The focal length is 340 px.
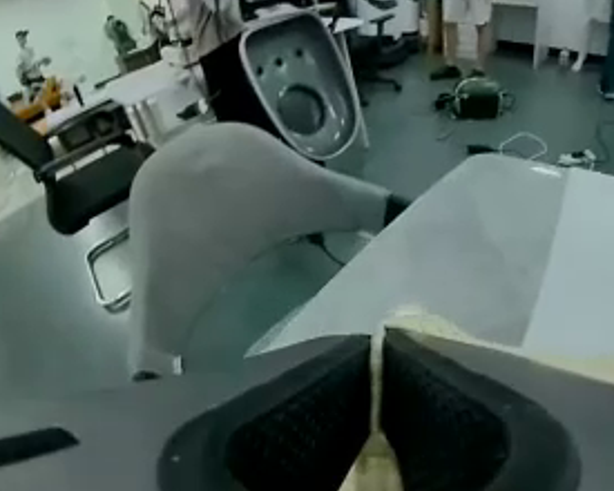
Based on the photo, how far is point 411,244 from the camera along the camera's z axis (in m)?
0.370

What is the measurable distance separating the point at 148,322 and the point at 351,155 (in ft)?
5.371

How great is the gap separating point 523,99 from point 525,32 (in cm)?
153.7

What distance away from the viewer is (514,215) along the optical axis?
13.95 inches

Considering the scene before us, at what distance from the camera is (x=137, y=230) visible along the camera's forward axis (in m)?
0.541

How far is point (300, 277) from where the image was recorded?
54.56 inches

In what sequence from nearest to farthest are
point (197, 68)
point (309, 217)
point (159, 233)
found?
point (159, 233) → point (309, 217) → point (197, 68)

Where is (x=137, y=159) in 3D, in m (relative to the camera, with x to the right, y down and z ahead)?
(-0.735, -0.337, 1.389)

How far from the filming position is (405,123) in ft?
6.769

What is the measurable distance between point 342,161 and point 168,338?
1.554m

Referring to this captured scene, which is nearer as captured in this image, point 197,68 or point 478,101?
point 197,68

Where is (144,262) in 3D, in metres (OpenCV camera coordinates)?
(-0.258, 0.033, 0.539)

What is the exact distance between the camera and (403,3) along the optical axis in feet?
9.332

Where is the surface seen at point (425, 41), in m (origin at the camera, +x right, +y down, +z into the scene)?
(1.228, -2.185, 3.032)

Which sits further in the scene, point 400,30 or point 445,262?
point 400,30

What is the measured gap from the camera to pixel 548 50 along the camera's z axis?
2457 mm

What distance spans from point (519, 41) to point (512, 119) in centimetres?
192.0

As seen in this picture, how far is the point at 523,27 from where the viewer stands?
2615 mm

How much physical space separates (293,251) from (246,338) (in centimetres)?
41.6

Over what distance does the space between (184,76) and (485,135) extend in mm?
1659

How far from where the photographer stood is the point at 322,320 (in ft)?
1.086

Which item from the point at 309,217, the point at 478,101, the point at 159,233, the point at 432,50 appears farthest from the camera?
the point at 432,50

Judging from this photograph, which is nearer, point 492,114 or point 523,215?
point 523,215
